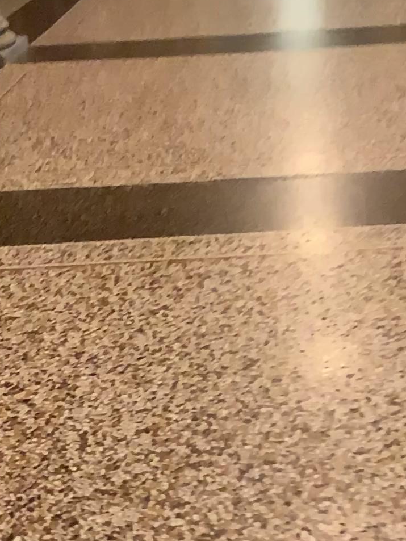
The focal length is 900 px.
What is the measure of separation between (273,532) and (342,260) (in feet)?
3.89

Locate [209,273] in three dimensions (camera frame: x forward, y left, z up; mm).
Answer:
(2804, -22, -8)

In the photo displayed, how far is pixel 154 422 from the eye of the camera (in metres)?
2.15

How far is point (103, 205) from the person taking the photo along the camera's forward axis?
3.41 metres

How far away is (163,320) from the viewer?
2575 mm

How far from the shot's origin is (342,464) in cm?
194

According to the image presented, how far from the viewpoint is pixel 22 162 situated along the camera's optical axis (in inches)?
155

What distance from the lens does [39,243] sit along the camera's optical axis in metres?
3.16

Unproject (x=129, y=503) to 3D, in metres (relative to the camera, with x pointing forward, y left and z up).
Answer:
(1.91, 0.15, -0.48)

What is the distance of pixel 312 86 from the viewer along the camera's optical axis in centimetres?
452

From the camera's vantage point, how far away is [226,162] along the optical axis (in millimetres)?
3688

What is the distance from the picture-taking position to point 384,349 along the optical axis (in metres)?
2.30

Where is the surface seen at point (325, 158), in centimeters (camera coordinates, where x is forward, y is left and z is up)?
(362, -49, 45)
